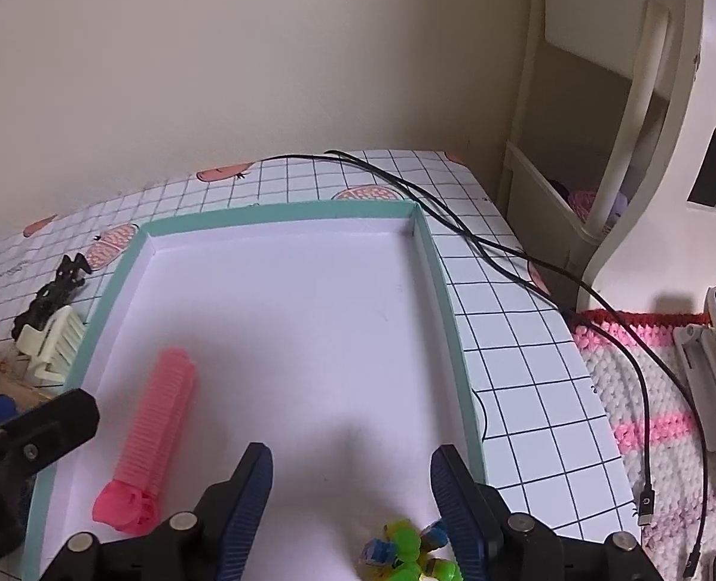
Query: Depth reading at the spot at column 594, row 513?
Result: 14.2 cm
Query: So how far is the spot at column 337, row 317 from the spot at column 349, row 574?
Result: 15.1 cm
Query: How distant is the spot at column 94, row 333 from the spot at column 187, row 296?
Result: 7.5 cm
Query: From the camera, how far is the spot at column 94, row 333?
Result: 19.9 cm
Query: How far apart, point to point, are the spot at column 397, row 278 and the spot at column 594, row 513?
Result: 19.9 cm
Query: The spot at column 349, row 574 closer than the spot at column 337, row 317?
Result: yes
Query: Camera distance of the spot at column 187, row 296?
Result: 24.9 cm
